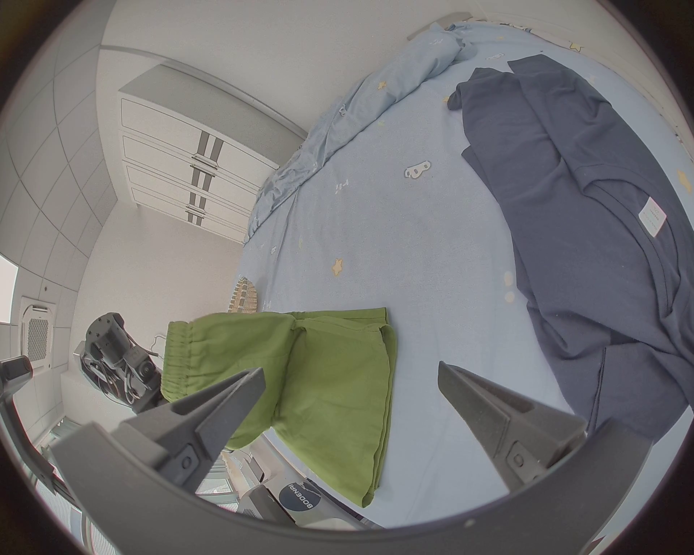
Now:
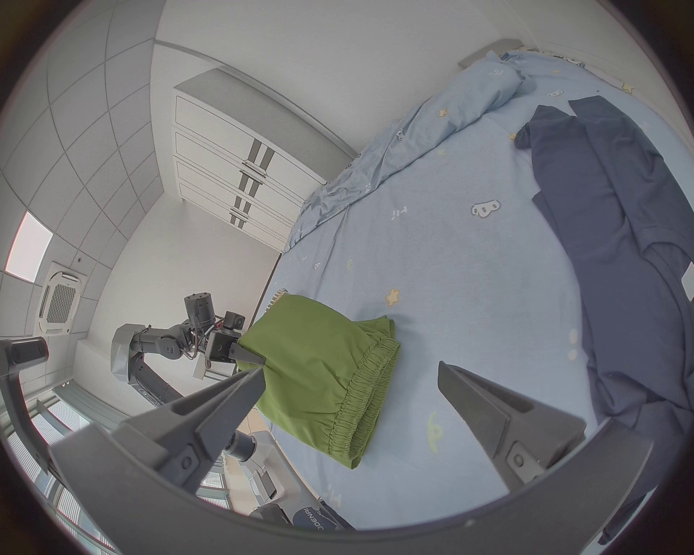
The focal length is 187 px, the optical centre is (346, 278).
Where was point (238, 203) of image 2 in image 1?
[192, 199]
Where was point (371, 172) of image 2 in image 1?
[316, 151]
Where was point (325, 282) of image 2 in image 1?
[280, 265]
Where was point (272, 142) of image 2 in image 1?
[221, 132]
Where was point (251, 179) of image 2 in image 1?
[202, 173]
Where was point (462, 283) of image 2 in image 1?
[395, 243]
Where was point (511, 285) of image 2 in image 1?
[441, 237]
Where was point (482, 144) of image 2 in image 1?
[418, 110]
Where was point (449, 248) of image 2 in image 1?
[384, 212]
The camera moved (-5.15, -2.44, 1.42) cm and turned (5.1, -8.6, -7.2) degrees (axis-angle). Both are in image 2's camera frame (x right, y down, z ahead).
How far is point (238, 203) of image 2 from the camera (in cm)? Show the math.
In image 1: (192, 199)
Lens distortion: too large to triangulate
Estimated depth: about 182.7 cm
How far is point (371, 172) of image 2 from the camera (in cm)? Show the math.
In image 1: (316, 151)
Lens distortion: too large to triangulate
Estimated depth: about 65.0 cm
